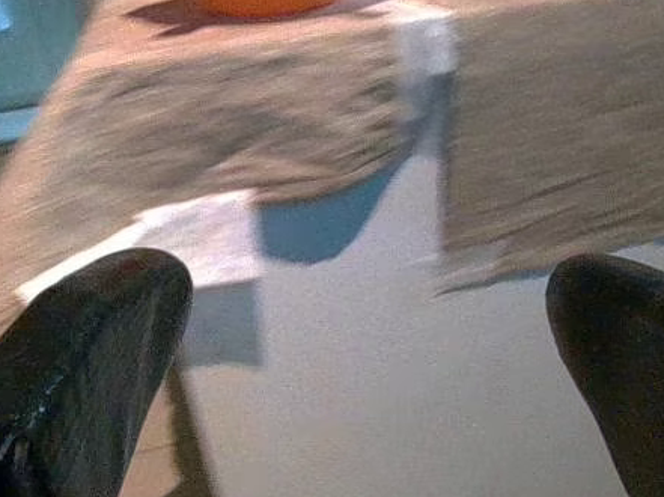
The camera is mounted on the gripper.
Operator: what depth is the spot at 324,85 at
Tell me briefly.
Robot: 13.3 inches, roughly.
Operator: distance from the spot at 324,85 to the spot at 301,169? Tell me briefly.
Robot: It's about 2.0 inches.
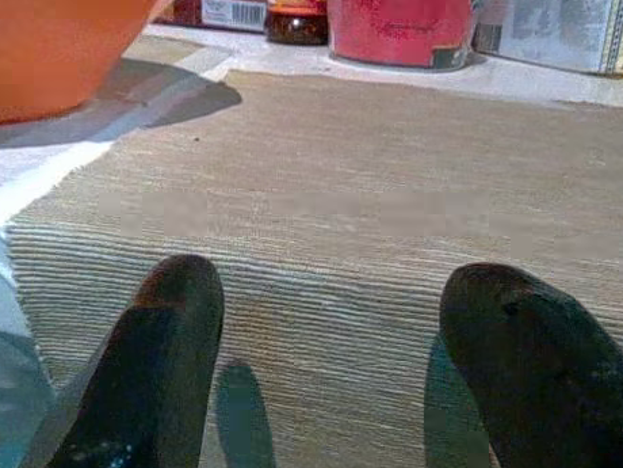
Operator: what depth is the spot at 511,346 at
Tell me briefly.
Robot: 3.1 inches, roughly.
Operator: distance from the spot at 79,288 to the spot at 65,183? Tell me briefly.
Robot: It's about 1.5 inches.
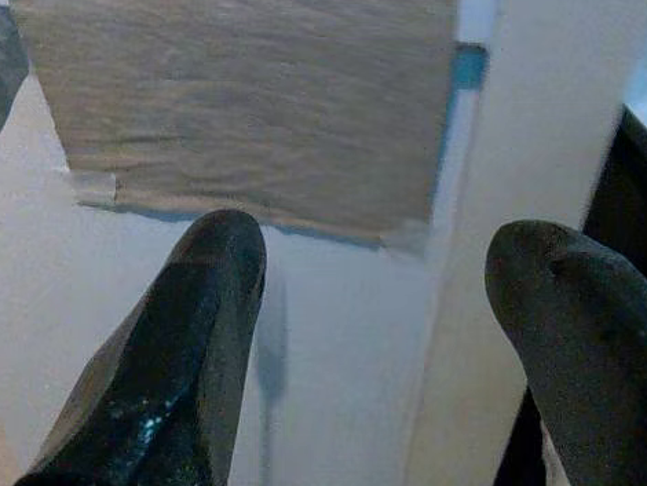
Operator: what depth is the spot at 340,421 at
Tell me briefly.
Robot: 22.2 inches, roughly.
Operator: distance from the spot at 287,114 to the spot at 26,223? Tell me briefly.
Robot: It's about 11.6 inches.
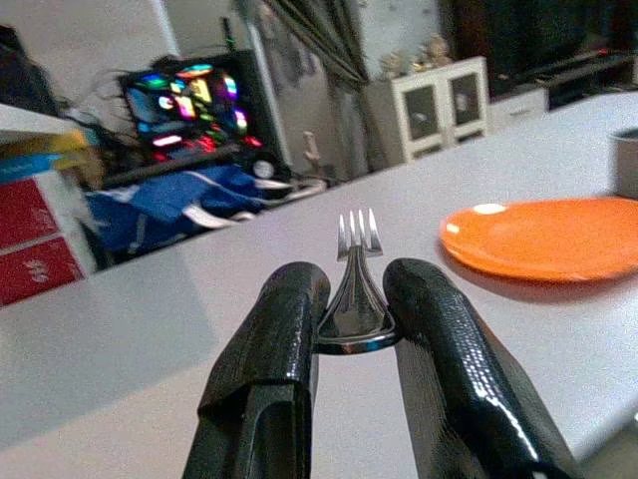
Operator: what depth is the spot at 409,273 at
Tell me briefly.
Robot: 3.5 inches, roughly.
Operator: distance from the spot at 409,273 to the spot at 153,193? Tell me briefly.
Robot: It's about 33.4 inches.
